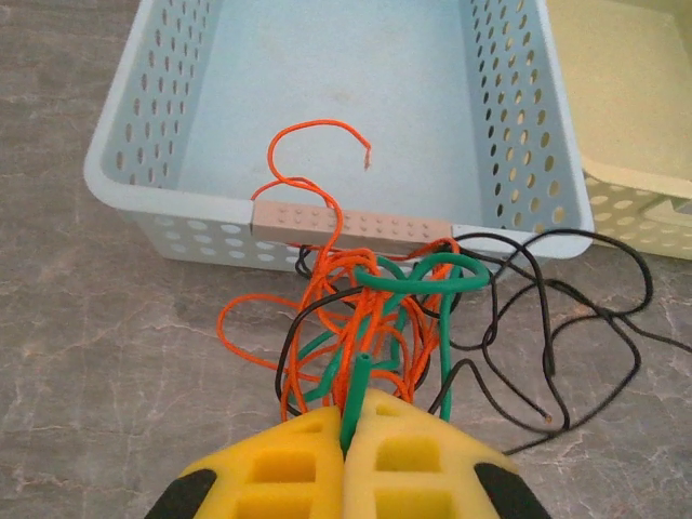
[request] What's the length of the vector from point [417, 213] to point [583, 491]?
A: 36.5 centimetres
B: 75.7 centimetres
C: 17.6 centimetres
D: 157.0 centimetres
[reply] C
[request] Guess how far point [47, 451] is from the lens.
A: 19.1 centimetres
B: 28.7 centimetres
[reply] A
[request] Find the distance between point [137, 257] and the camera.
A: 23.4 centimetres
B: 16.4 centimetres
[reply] A
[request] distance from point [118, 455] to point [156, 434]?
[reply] 1.8 centimetres.
